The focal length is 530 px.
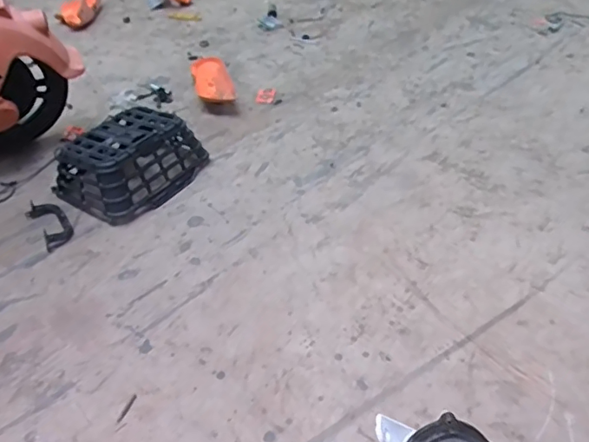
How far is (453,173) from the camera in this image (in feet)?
4.161

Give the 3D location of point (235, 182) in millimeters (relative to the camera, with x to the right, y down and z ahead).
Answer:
(-139, -90, 1259)

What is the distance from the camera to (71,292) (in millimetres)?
1016

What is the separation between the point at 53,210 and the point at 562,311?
1045mm

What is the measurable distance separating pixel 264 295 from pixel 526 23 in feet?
4.757

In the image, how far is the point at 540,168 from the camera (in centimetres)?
126.8

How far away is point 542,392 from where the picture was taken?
0.851 m

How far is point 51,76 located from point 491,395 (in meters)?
1.139

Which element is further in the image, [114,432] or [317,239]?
[317,239]

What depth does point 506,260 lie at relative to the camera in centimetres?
105.2

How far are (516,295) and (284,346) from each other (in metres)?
0.439

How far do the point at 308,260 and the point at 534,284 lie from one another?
0.429m

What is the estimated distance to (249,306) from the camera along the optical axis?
0.988 metres

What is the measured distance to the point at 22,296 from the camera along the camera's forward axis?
39.75 inches

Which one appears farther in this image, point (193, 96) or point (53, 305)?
point (193, 96)

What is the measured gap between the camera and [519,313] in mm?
963

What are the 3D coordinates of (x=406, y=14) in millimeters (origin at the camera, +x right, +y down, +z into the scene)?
(411, -758, 1972)

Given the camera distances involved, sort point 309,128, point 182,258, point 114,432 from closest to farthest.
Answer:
point 114,432 < point 182,258 < point 309,128

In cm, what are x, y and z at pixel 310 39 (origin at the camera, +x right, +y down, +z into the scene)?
(5.6, -62.4, 184.0)

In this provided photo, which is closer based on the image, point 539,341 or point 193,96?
point 539,341

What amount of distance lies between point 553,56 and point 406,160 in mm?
745

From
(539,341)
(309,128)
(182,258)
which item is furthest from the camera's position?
(309,128)

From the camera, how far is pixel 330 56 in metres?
1.748
